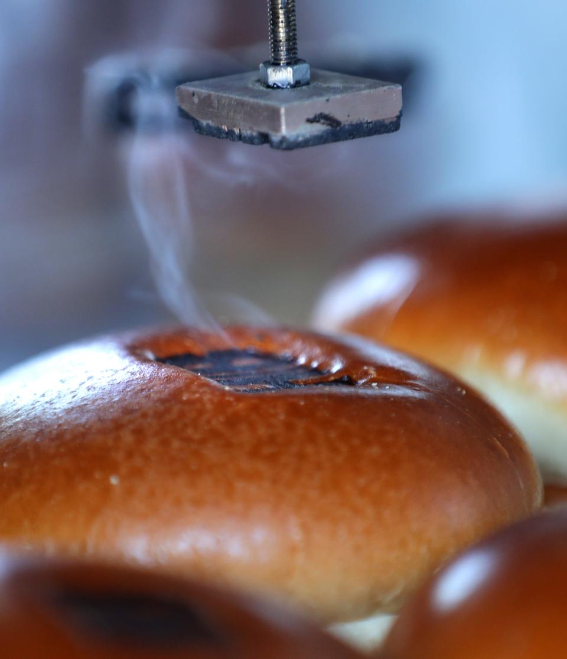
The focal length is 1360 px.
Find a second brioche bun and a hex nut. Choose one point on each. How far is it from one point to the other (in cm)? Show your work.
Second brioche bun: pixel (475, 315), depth ~ 35.9 cm
Hex nut: pixel (285, 74), depth ~ 26.0 cm
Gap in the image plane ~ 6.7 cm
Depth gap = 35.9 - 26.0 = 9.9 cm
Distance = sqrt(gap in the image plane**2 + depth gap**2) = sqrt(6.7**2 + 9.9**2) = 12.0 cm
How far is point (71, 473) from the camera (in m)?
0.243
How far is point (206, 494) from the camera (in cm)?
23.7
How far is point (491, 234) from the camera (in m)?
0.386
